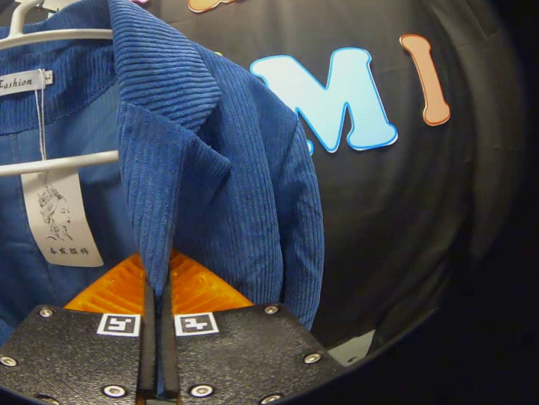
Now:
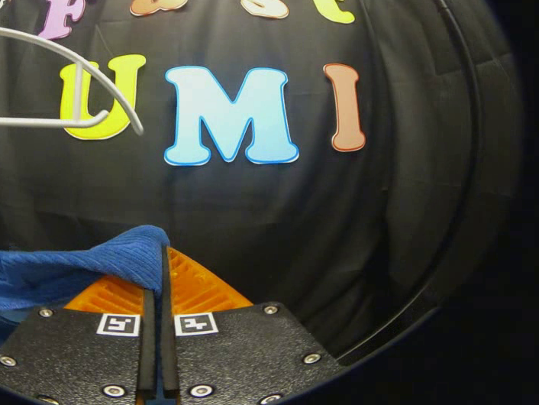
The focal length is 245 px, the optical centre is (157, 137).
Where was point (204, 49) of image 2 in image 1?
[280, 36]
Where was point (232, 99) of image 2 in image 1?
[324, 85]
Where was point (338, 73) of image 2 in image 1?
[413, 44]
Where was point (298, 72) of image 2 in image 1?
[378, 48]
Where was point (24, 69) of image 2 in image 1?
hidden
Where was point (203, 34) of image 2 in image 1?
[273, 21]
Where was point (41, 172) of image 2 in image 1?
hidden
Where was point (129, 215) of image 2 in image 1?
hidden
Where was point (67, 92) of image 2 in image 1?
hidden
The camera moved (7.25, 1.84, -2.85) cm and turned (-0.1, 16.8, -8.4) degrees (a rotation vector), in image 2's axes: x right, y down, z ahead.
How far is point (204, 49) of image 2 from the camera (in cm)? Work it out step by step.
In image 1: (280, 36)
Lens distortion: too large to triangulate
Estimated depth ~ 68.5 cm
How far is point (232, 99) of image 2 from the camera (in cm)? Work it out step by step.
In image 1: (324, 85)
Lens distortion: too large to triangulate
Estimated depth ~ 62.3 cm
